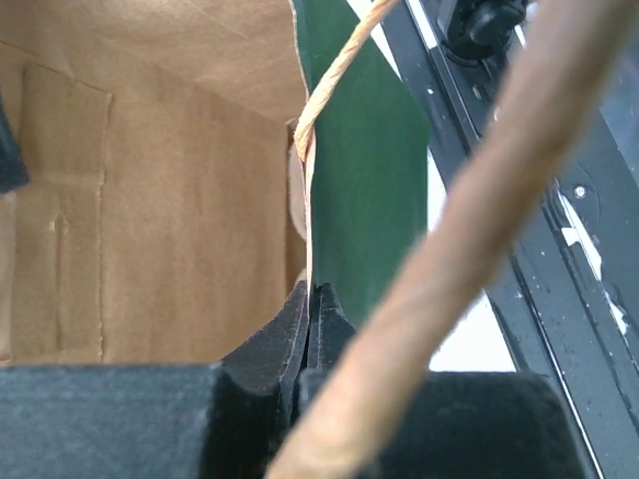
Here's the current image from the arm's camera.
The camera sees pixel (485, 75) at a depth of 41.9 cm.
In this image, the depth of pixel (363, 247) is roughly 18.9 cm.
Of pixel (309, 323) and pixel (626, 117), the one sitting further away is pixel (626, 117).
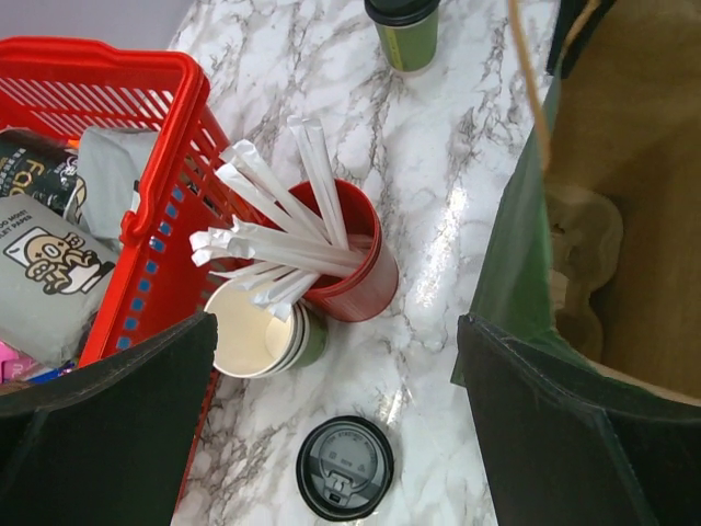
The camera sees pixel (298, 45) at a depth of 62.9 cm.
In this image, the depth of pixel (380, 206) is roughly 52.9 cm.
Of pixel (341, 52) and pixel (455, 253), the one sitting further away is pixel (341, 52).
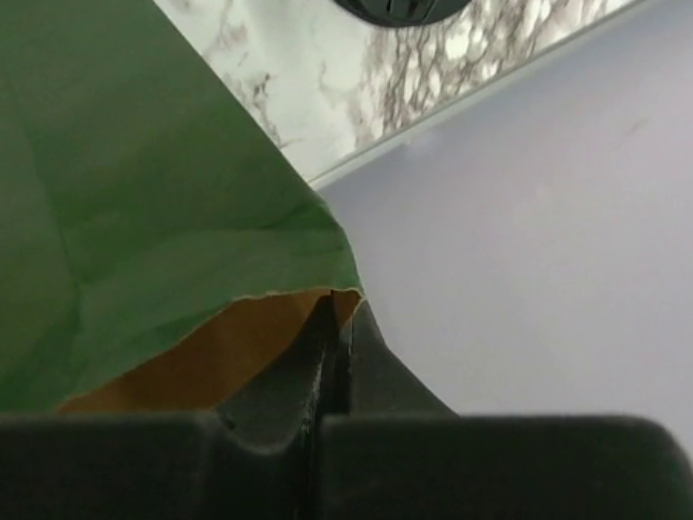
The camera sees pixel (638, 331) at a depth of 36.4 cm.
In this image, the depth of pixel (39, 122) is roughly 19.7 cm.
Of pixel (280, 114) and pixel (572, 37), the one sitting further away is pixel (572, 37).
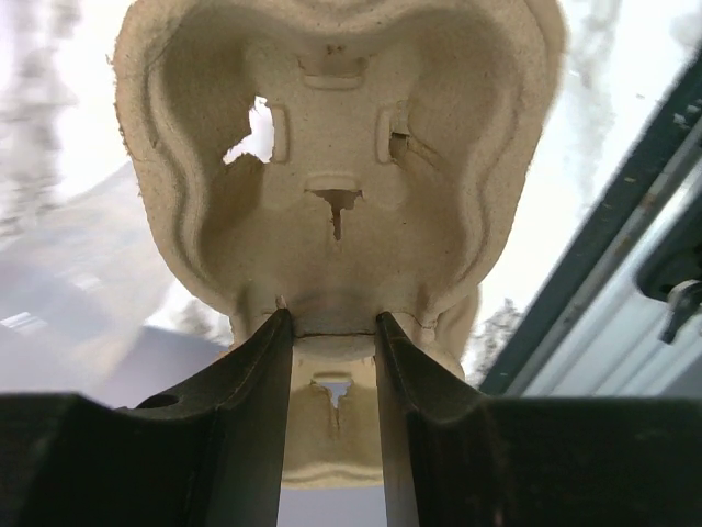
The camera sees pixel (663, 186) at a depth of 23.4 cm.
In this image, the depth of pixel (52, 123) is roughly 25.0 cm.
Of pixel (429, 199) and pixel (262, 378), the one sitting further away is pixel (429, 199).
